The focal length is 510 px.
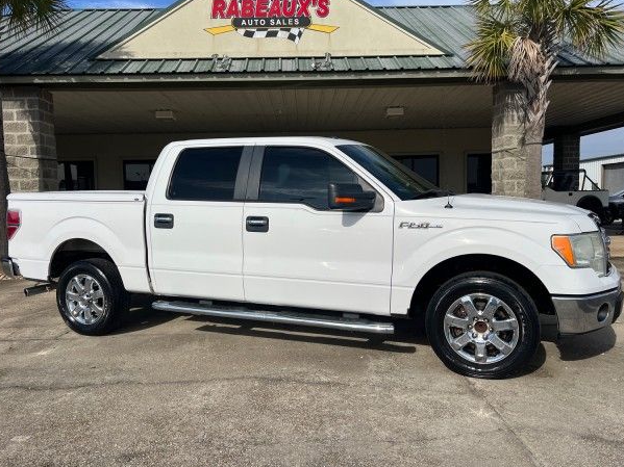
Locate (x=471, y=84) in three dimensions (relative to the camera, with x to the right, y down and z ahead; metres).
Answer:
(2.94, -2.75, 9.41)

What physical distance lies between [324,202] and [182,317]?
8.68 ft

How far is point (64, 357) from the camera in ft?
15.5

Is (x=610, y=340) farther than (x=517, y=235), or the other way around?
(x=610, y=340)

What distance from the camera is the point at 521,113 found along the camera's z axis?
29.6 ft

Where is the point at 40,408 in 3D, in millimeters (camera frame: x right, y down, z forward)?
(-1963, 1263, 3670)

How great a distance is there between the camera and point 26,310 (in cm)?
659

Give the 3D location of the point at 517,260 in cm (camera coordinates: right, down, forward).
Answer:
(155, 20, 388)

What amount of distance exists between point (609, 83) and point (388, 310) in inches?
340

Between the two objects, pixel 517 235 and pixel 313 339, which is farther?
pixel 313 339

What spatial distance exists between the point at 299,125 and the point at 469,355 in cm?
1256

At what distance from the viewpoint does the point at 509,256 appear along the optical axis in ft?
12.8

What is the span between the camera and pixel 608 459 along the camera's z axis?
292 cm

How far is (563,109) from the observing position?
13.2m

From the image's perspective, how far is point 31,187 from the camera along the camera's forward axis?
30.2 feet

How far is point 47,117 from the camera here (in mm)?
9490

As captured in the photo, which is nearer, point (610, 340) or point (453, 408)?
point (453, 408)

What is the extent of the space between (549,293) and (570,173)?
564 inches

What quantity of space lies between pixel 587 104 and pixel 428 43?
5631 millimetres

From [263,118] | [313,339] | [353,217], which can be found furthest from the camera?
[263,118]

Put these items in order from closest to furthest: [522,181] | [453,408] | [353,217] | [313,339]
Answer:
[453,408], [353,217], [313,339], [522,181]

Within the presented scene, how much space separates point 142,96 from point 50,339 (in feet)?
22.8

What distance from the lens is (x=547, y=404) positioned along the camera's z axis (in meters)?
3.63
